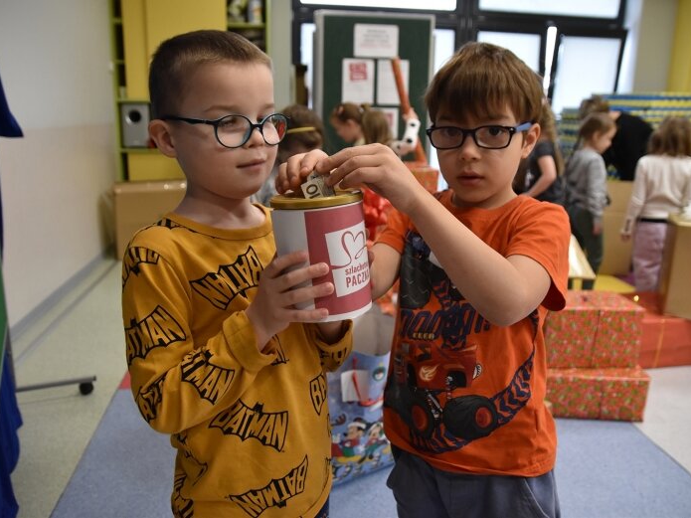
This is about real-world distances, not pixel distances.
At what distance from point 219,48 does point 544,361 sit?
0.69m

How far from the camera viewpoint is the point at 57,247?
3.50m

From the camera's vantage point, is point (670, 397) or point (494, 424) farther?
point (670, 397)

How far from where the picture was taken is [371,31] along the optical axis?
3977mm

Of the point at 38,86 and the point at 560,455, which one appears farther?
the point at 38,86

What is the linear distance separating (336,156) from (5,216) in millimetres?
2699

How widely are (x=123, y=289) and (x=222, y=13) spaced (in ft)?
16.4

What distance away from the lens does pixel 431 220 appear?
0.67m

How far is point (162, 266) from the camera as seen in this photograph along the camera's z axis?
0.69 m

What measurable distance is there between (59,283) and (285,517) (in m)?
3.25

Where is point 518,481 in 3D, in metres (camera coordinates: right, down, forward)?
(0.27, 0.35, 0.86)

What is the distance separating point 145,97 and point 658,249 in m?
4.47

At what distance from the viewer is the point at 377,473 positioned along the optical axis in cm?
187

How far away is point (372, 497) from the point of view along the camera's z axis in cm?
175

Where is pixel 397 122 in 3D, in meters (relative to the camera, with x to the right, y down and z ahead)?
(0.39, -1.03, 4.20)

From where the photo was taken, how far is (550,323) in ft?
7.31

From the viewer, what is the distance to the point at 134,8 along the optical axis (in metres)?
5.03

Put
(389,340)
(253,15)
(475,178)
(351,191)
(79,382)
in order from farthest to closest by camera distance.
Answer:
(253,15), (79,382), (389,340), (475,178), (351,191)

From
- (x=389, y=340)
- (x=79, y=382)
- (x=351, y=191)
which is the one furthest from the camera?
(x=79, y=382)

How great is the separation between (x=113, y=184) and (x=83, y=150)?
544 mm

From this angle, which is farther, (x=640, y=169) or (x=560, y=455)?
(x=640, y=169)

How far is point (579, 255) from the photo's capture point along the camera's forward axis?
2691 mm

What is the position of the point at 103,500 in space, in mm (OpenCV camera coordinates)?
(-740, 740, 1708)
